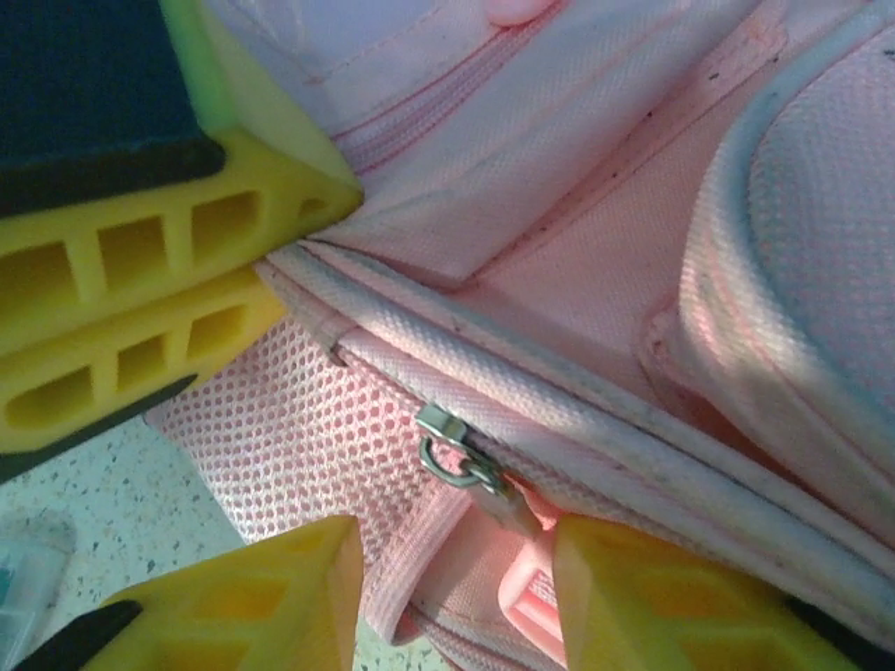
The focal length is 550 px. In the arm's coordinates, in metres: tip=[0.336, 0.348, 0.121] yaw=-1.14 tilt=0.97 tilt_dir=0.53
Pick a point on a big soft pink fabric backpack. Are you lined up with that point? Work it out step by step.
Big soft pink fabric backpack: at (625, 182)
Going straight down, the gripper lands at: (470, 557)
Gap right in the picture ≈ 0.037 m
Gap up in the picture ≈ 0.064 m
Picture right, in the arm's axes = (cos(yaw), sin(yaw)) = (cos(-1.14), sin(-1.14)) = (0.418, -0.909)
Picture up, in the arm's axes = (-sin(yaw), cos(yaw)) = (0.909, 0.418)
Move = gap right × picture right + gap up × picture up = 0.037 × (0.418, -0.909) + 0.064 × (0.909, 0.418) = (0.074, -0.007) m
New position = tip + move = (0.336, 0.348) + (0.074, -0.007) = (0.410, 0.341) m
Length of the move = √(0.074² + (-0.007)²) = 0.074 m
Lined up (within 0.02 m)? 0.074 ≥ 0.02, so no
